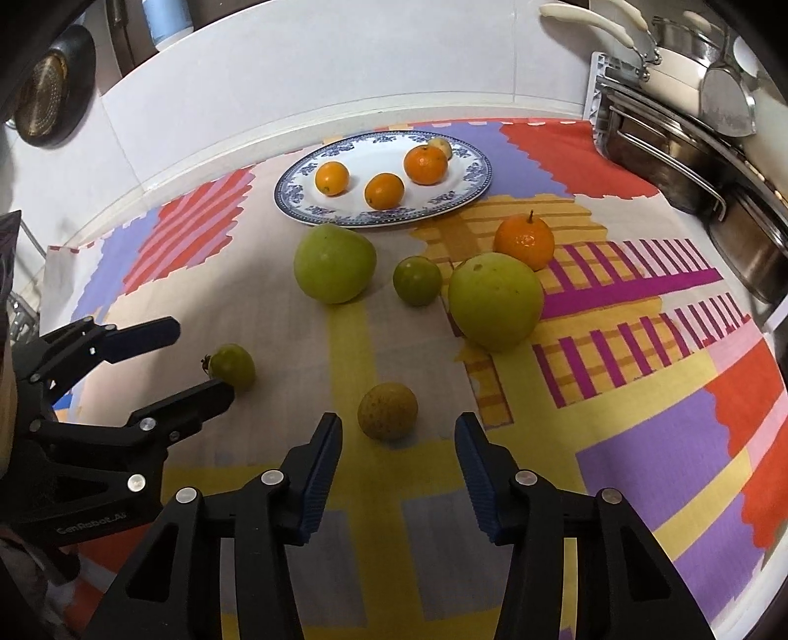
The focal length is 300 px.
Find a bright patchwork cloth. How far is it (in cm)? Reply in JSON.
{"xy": [640, 443], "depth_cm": 12.0}
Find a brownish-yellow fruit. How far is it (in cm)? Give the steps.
Pixel: (387, 411)
Endpoints: (379, 442), (396, 382)
Span in the image = √((396 − 379)² + (442 − 382)²) = 62 px
Physical span ≈ 2.8 cm
Depth = focal length × physical span / span in the image = 300 × 2.8 / 62 = 13.5 cm
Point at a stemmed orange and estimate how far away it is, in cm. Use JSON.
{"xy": [524, 243], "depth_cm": 17.2}
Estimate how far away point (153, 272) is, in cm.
24.7
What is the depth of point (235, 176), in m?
0.332
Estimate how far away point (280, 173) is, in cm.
31.8
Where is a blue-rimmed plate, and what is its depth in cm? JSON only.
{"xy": [295, 195], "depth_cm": 26.2}
